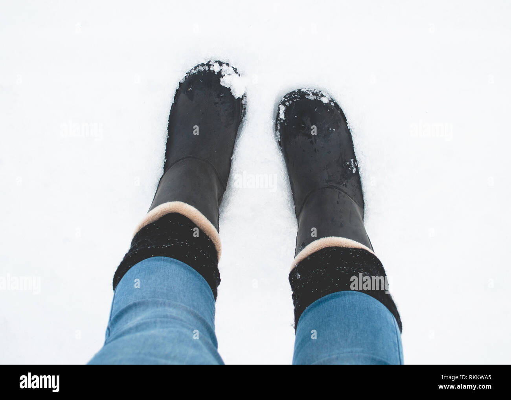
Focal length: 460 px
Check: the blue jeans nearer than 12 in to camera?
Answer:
nope
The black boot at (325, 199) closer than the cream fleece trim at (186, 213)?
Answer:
nope
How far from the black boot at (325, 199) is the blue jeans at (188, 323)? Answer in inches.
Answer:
13.3
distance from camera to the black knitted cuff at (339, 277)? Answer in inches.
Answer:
22.6
